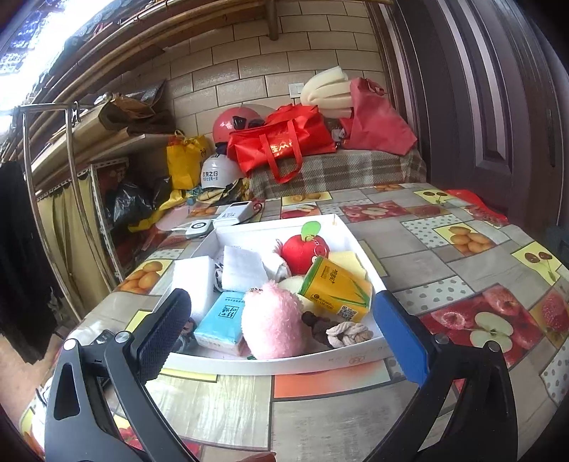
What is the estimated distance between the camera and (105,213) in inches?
32.00

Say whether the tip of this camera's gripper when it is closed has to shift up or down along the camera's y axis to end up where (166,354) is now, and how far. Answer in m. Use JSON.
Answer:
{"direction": "down", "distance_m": 0.018}

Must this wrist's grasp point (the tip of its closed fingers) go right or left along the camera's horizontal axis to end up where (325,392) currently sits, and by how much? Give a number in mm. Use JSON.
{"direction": "right", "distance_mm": 37}

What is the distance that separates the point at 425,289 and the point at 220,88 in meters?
1.266

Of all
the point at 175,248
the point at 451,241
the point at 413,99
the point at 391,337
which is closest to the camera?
the point at 391,337

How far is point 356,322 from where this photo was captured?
0.200m

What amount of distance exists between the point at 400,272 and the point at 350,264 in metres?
0.091

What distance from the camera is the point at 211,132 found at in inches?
42.77

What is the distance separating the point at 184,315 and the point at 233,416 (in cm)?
11.8

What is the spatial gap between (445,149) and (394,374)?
961 mm

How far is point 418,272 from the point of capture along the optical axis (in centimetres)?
27.1

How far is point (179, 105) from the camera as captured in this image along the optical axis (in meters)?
1.016

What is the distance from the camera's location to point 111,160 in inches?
33.29

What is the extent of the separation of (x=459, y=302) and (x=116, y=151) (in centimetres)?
119.1

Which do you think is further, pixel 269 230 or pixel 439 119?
pixel 439 119

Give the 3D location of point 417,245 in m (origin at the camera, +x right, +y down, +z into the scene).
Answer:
(0.245, 0.023, 0.339)

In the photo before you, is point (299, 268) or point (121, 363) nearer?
point (121, 363)

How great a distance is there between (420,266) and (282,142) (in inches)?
25.89

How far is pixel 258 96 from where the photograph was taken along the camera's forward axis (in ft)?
3.308

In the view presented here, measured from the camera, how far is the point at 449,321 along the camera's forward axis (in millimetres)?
177

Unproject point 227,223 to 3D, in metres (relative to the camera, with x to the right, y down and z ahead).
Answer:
(-0.124, -0.022, 0.495)

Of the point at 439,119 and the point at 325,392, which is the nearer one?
the point at 325,392

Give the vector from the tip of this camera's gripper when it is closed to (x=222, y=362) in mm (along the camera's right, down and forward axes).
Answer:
(-48, 71, 21)

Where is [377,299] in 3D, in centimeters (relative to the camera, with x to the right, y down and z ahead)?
(5.0, 3.5, 10.2)

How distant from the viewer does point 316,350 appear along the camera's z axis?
0.187m

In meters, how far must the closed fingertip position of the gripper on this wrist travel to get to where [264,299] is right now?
0.051

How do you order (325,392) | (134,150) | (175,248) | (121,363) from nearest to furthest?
1. (121,363)
2. (325,392)
3. (175,248)
4. (134,150)
